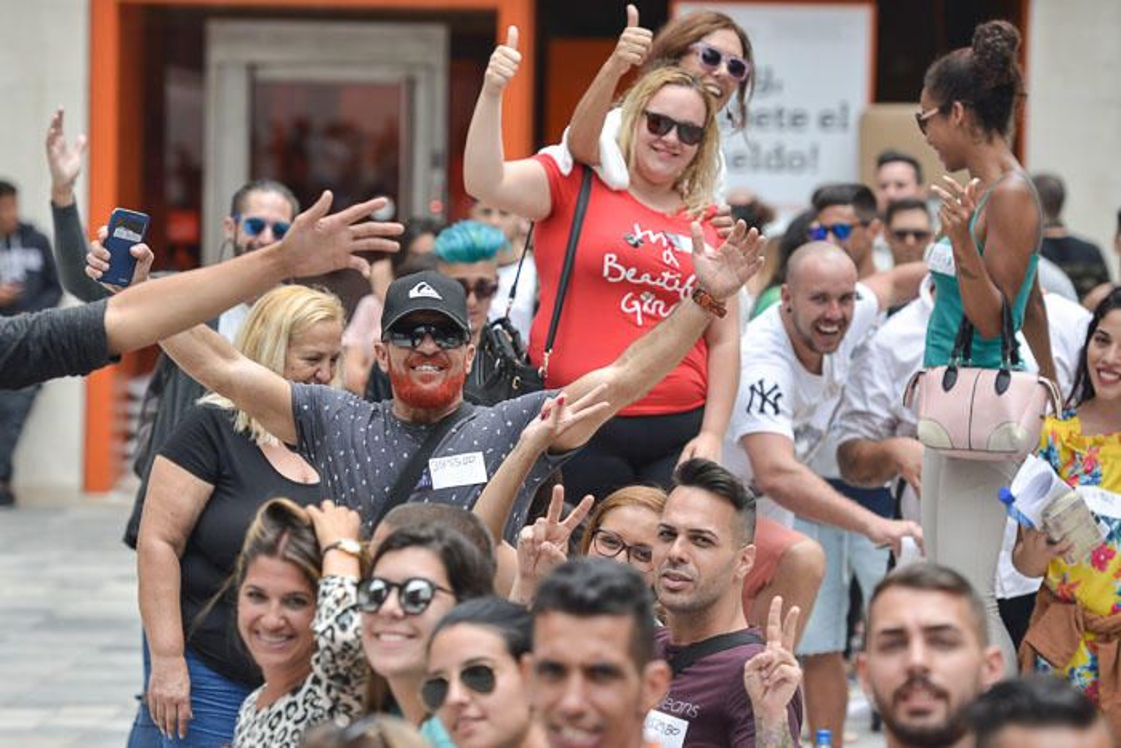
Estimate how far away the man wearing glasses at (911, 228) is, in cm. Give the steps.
Edge pixels: (908, 198), (908, 263)
True span: about 28.2 cm
Span in pixels = 263 - 198 = 65 px
Focal length: about 4210 px
Distance from the camera = focal length * true span / span in pixels = 4210 * 28.2 / 65 = 1826.5 cm
